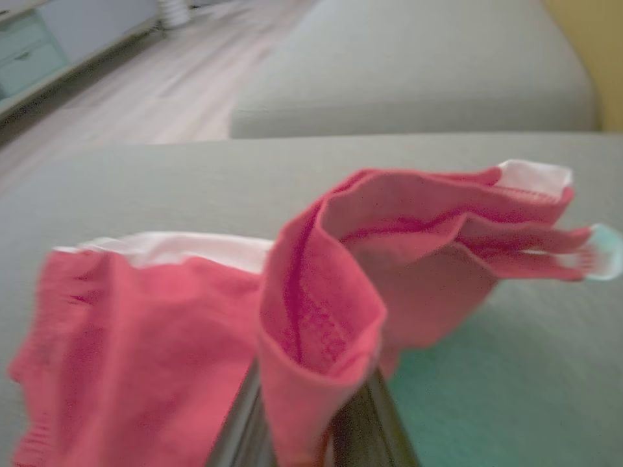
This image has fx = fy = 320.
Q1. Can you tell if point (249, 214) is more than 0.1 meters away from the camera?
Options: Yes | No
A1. Yes

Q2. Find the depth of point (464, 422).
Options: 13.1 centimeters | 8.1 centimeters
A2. 13.1 centimeters

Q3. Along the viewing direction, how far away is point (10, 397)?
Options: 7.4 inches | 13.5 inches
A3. 7.4 inches

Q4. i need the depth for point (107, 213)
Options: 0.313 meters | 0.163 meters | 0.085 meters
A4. 0.313 meters

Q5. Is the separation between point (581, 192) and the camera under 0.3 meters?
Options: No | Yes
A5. Yes

